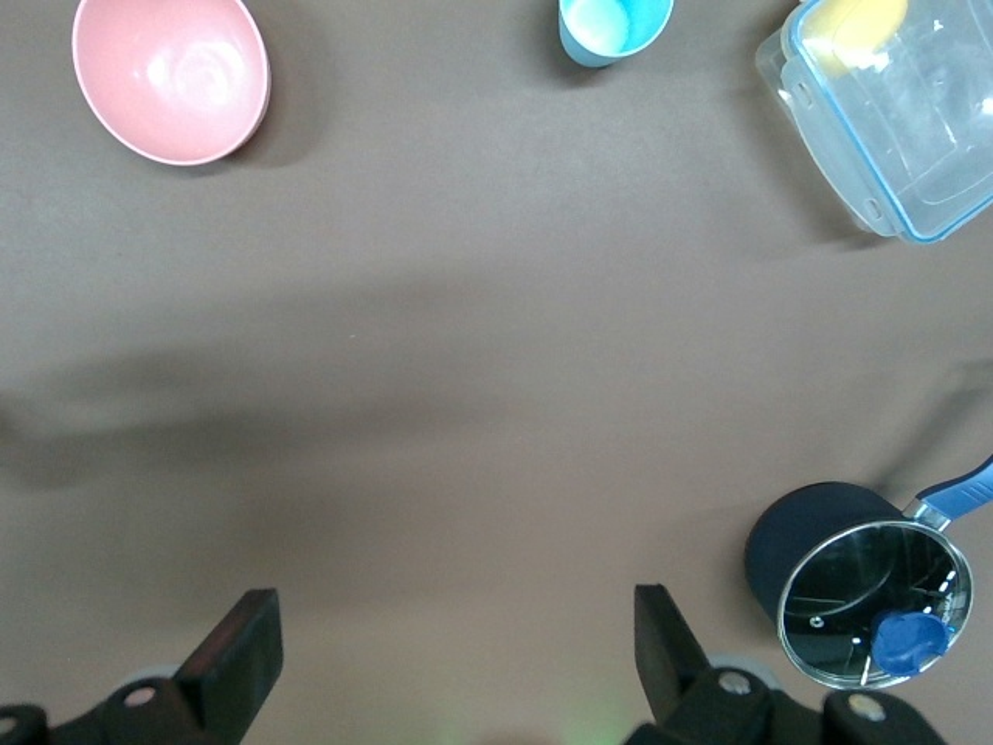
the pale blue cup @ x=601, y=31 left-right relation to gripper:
Right.
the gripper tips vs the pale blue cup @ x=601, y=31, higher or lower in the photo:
Lower.
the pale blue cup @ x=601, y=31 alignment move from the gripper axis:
Right 9.2 cm / up 28.9 cm.
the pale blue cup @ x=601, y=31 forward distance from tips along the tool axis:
33.2 cm.
